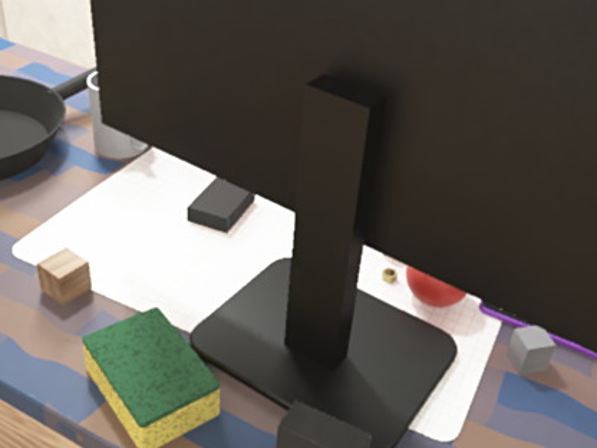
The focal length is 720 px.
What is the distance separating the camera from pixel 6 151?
0.928 metres

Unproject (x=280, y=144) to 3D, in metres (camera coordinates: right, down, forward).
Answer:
(-0.015, -0.067, 0.600)

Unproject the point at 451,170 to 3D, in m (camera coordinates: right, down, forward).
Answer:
(0.110, -0.039, 0.514)

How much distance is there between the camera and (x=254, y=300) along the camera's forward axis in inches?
28.64

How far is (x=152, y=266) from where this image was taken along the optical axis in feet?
2.540

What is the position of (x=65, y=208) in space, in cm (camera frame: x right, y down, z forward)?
(-27.1, -1.8, 84.7)

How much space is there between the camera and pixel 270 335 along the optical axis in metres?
0.691

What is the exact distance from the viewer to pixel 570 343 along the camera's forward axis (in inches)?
28.00

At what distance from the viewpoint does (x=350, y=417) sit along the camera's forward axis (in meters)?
0.620

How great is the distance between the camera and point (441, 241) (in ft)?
1.804

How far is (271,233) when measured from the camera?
2.735ft

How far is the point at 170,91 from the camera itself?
2.125ft

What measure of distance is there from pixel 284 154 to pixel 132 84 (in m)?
0.176
